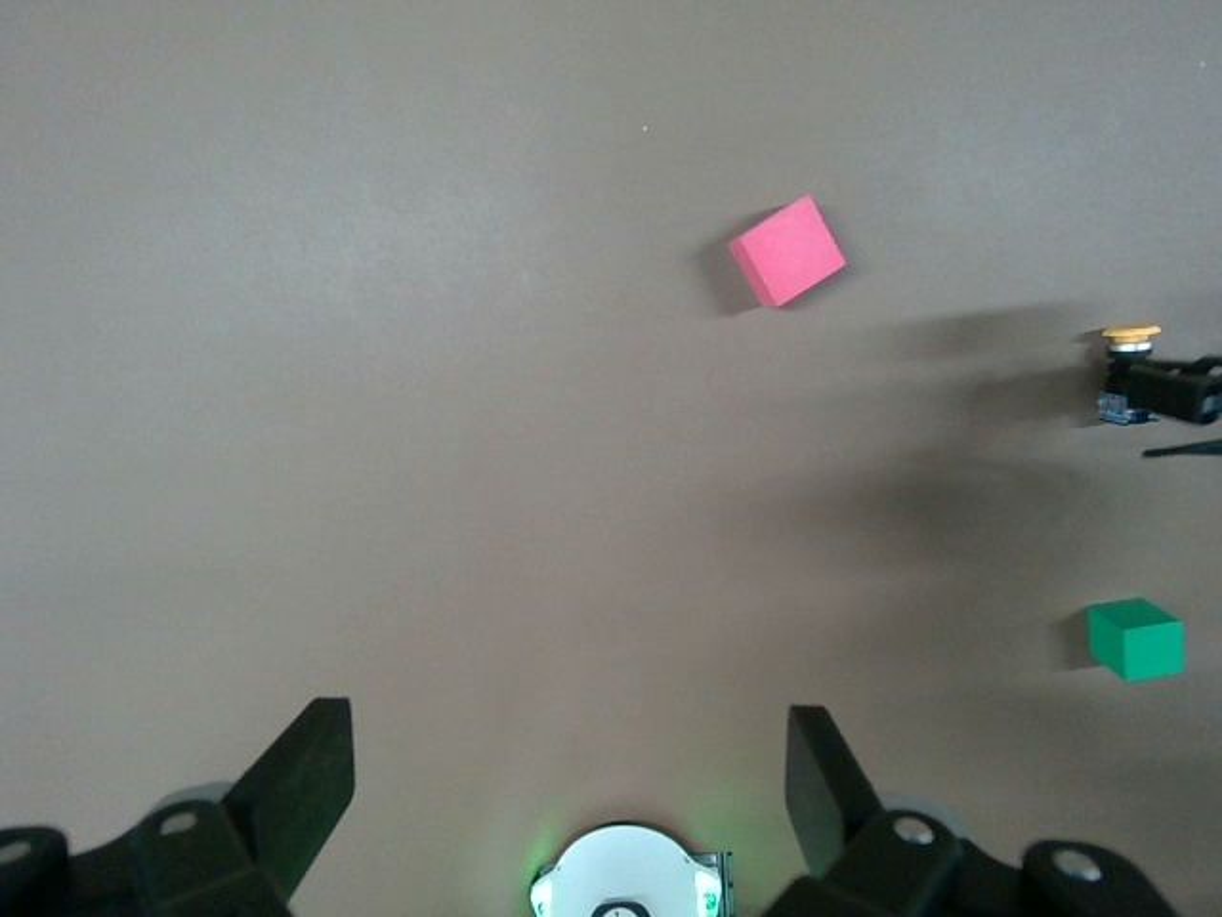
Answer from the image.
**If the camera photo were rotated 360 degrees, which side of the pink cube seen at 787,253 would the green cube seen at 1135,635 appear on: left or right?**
right

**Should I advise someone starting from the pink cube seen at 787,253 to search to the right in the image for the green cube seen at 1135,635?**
yes

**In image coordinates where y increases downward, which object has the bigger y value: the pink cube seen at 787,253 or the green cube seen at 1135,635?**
the green cube

